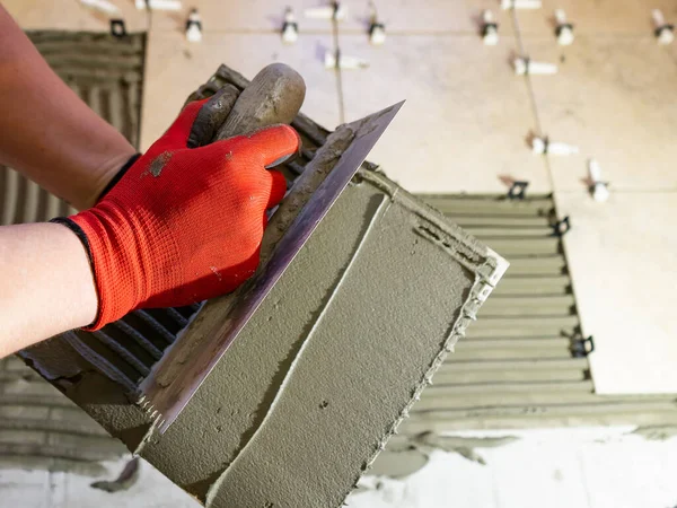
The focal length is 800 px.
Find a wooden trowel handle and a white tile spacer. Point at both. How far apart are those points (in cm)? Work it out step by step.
Wooden trowel handle: pixel (265, 102), depth ≈ 56.3 cm
White tile spacer: pixel (552, 147), depth ≈ 89.4 cm
Gap across the image ≈ 28.9 cm
Depth gap = 89.4 − 56.3 = 33.1 cm
Straight-line distance = √(gap across the image² + depth gap²) = √(28.9² + 33.1²) = 43.9 cm
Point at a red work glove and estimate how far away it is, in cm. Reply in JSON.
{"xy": [184, 219], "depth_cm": 51.2}
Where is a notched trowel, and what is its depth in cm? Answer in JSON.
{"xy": [251, 296], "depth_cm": 52.5}
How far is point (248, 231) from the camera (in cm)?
53.2
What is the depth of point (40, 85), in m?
0.610
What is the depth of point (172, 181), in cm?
51.7
